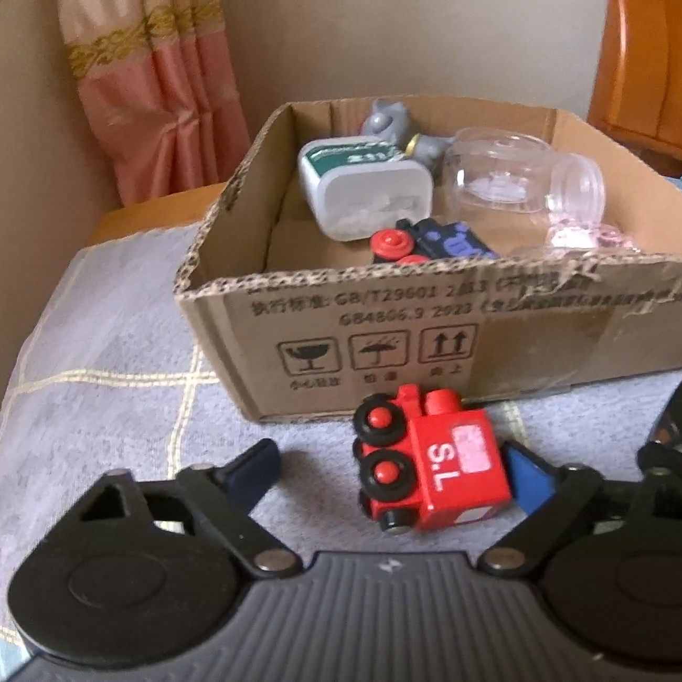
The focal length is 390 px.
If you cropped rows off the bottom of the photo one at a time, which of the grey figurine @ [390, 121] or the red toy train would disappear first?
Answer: the red toy train
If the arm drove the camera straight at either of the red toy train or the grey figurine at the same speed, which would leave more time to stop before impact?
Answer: the grey figurine
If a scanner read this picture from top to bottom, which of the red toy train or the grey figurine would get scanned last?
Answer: the red toy train
